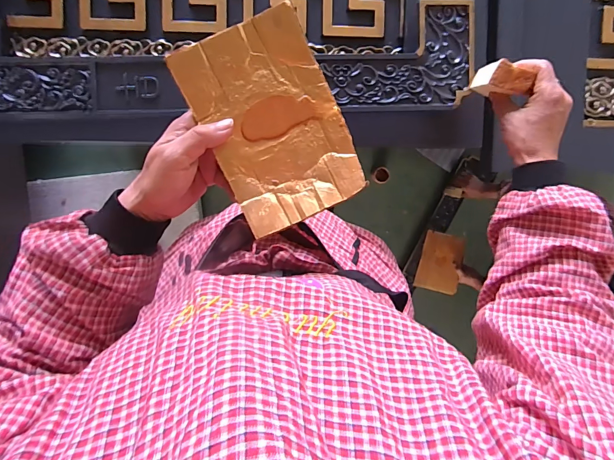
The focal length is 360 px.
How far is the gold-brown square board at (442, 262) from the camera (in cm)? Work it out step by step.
Opposite edges: (447, 234), (434, 291)
True span ≈ 18.3 cm
Span in the image = √((447 - 434)² + (291 - 234)²) = 58 px
Depth = focal length × true span / span in the image = 360 × 18.3 / 58 = 113.6 cm
